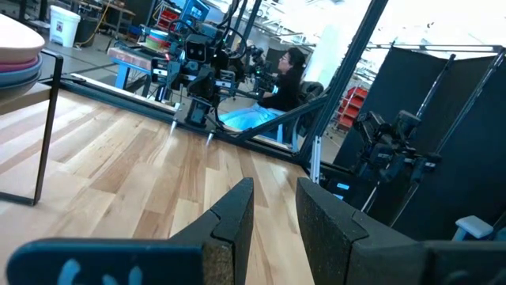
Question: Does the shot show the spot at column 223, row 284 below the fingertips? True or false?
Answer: true

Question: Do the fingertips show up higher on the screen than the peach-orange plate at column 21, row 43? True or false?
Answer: false

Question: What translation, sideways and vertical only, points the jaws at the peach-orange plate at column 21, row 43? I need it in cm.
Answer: 16.7 cm left, 6.1 cm up

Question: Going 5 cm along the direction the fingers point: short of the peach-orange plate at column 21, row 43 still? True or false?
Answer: true

